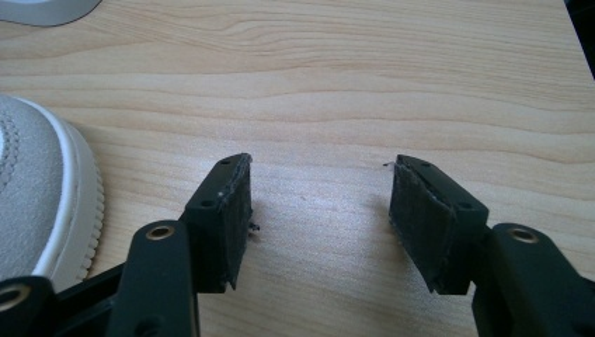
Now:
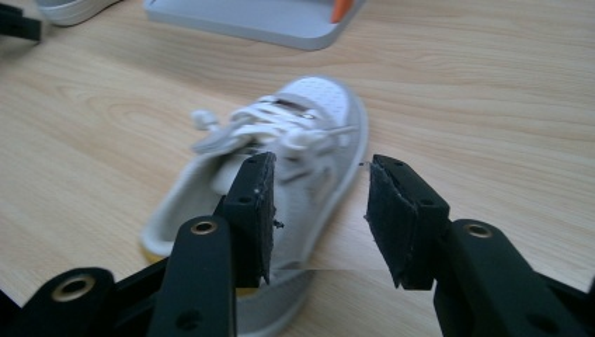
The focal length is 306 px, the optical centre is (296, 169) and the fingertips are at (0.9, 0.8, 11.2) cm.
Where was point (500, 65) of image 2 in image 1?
[344, 31]
